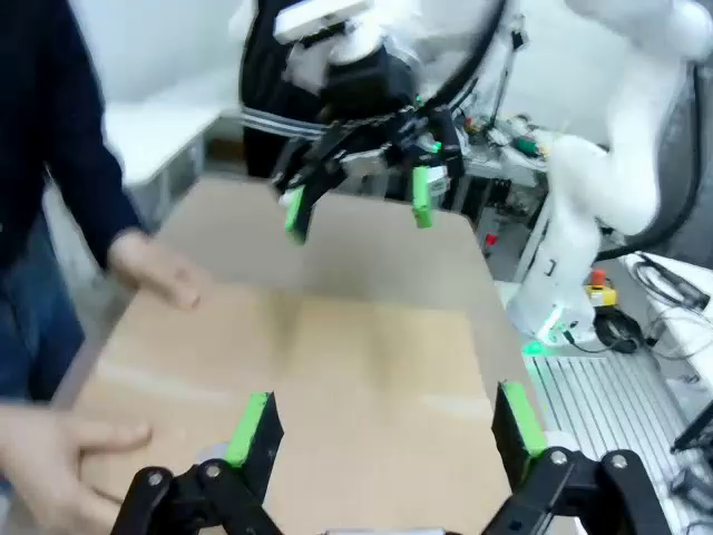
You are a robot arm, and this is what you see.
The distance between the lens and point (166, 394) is 29.4 centimeters.
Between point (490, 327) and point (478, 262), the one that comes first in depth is point (490, 327).
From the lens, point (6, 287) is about 35.7 centimeters away.
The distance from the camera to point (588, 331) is 78.8 centimeters.
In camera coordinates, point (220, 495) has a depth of 8.4 centimeters.
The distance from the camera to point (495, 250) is 244.7 centimeters.
